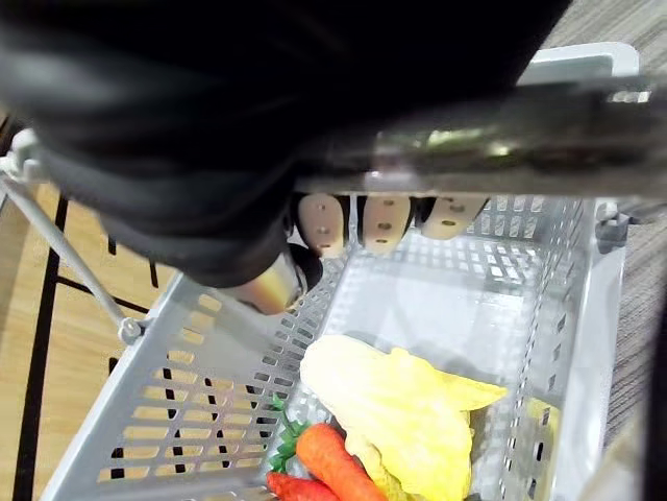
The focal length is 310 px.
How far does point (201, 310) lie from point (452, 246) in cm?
26.0

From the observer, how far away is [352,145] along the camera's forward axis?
0.062 meters

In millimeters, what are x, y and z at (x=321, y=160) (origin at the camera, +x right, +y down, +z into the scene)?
(-1, -21, 65)

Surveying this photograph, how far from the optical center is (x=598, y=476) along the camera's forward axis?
0.124m

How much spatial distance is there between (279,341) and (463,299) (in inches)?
7.67

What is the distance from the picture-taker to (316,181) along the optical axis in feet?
0.225

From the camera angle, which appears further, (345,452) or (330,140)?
(345,452)

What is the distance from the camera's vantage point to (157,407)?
0.231 m

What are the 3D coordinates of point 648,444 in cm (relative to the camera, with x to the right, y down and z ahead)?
(16.7, 9.4, 15.7)

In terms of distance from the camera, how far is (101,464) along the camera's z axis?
0.658 feet

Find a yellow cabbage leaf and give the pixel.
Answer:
(401,401)

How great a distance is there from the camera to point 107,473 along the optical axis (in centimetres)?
21.4

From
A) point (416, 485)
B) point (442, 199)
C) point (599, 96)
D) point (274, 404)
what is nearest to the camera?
point (599, 96)

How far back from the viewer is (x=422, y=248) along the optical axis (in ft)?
1.173

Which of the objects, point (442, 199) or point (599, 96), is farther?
point (442, 199)

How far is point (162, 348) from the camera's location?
22.3 centimetres

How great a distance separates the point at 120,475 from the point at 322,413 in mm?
178

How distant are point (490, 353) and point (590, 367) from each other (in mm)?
178
